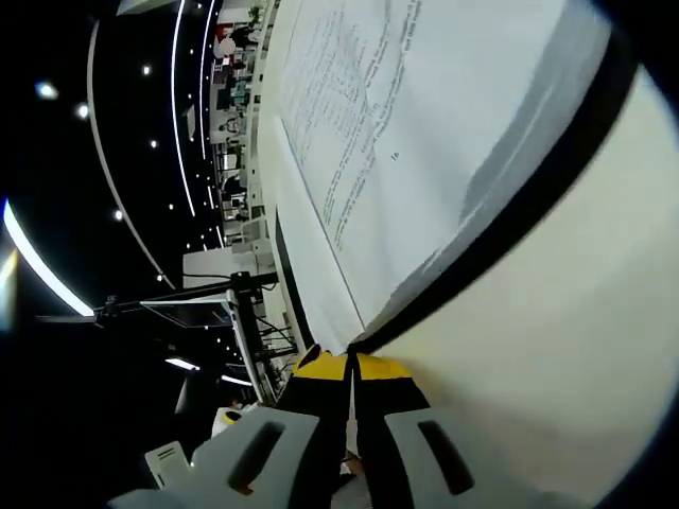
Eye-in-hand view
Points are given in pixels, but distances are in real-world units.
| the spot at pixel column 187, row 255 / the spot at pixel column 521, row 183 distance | 523.8 centimetres |
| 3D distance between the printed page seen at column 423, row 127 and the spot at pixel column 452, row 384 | 9.0 centimetres |
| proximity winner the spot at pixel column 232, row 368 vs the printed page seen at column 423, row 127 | the printed page seen at column 423, row 127 |
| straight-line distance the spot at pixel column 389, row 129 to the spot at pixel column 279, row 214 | 34.0 centimetres |
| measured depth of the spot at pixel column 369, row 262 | 9.5 centimetres |
